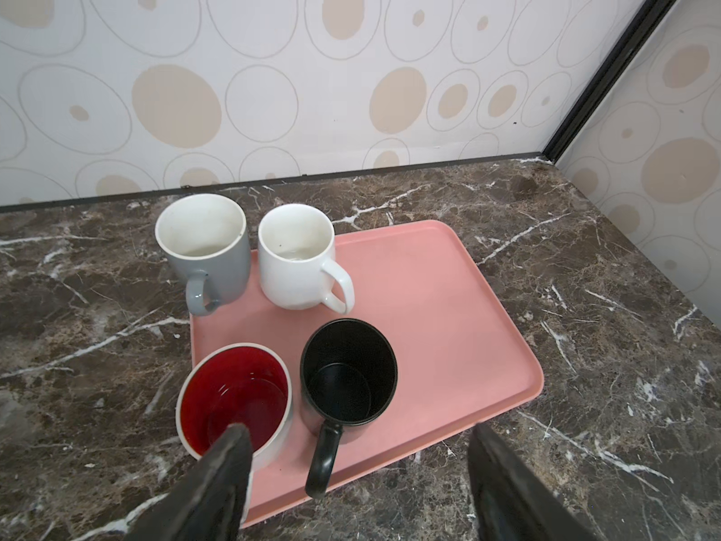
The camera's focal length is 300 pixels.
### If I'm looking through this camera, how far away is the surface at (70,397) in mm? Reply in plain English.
Looking through the camera, the surface at (70,397) is about 286 millimeters away.

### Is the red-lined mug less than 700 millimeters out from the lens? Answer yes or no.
Yes.

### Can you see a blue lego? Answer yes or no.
No.

